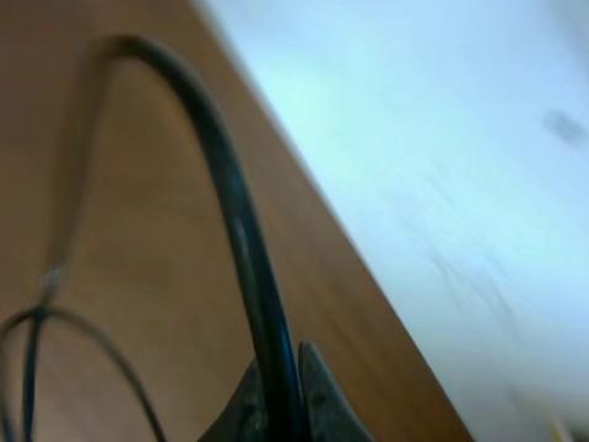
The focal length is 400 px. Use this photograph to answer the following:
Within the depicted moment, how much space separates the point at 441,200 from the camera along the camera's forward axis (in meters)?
0.462

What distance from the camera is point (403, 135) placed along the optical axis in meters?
0.448

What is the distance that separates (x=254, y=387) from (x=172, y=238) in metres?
0.429

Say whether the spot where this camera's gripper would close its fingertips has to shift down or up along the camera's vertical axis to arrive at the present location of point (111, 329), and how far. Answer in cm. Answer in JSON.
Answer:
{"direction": "down", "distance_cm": 8.2}

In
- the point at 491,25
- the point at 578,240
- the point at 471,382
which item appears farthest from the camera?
the point at 471,382

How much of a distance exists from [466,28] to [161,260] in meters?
0.391

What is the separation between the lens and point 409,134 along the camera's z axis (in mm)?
442

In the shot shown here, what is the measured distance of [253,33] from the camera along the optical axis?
517 mm

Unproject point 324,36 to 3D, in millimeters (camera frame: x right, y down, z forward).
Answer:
(34, -207, 445)

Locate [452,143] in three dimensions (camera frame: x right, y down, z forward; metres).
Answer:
(0.163, -0.081, 0.411)

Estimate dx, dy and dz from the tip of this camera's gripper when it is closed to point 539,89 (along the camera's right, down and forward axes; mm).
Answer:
(204, -144, 234)

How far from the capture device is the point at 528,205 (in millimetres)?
392

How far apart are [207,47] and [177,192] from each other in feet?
0.701

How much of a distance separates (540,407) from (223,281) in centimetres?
45.7

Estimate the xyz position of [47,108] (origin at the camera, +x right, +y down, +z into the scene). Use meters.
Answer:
(-0.269, -0.122, 0.428)

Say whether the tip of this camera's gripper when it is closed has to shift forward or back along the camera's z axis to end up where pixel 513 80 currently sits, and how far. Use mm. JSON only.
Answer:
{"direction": "forward", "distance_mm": 244}

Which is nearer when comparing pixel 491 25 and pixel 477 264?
pixel 491 25

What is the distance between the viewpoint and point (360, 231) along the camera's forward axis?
592 millimetres

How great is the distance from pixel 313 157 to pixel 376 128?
12.7 cm

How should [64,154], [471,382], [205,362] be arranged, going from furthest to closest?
[471,382] → [205,362] → [64,154]

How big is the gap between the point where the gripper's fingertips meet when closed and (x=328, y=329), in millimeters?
493

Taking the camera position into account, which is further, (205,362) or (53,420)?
(205,362)

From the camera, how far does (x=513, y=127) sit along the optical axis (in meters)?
0.361

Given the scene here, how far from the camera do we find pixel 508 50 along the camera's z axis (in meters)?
0.330

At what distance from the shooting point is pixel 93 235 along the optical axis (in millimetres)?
432

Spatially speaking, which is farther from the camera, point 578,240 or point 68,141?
point 68,141

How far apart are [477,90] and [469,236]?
0.172 m
